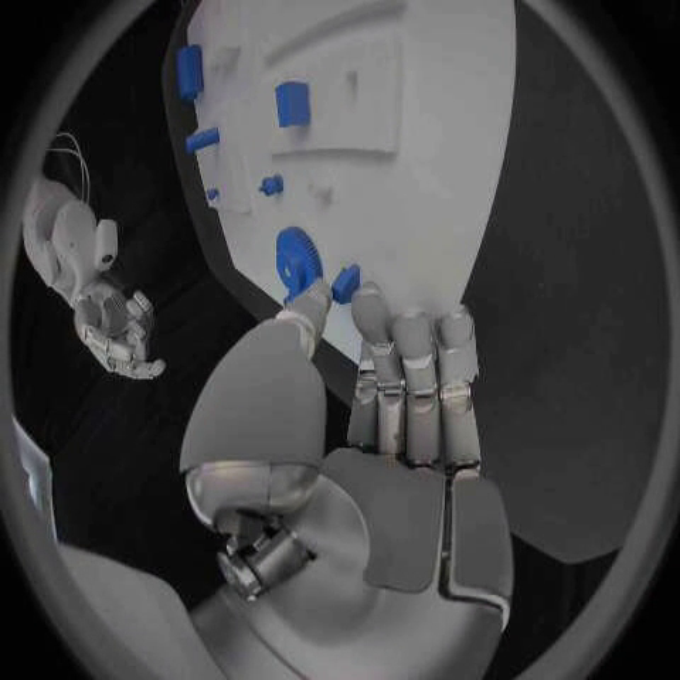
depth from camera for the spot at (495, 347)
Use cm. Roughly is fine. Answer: About 10 centimeters.
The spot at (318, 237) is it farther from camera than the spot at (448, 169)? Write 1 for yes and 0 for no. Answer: 1
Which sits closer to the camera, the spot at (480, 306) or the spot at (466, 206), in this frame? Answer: The spot at (466, 206).
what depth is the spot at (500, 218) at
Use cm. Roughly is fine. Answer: About 7 centimeters.
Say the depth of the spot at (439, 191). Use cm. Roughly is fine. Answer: About 8 centimeters.
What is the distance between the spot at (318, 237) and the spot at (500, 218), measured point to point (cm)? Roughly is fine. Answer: About 13 centimeters.
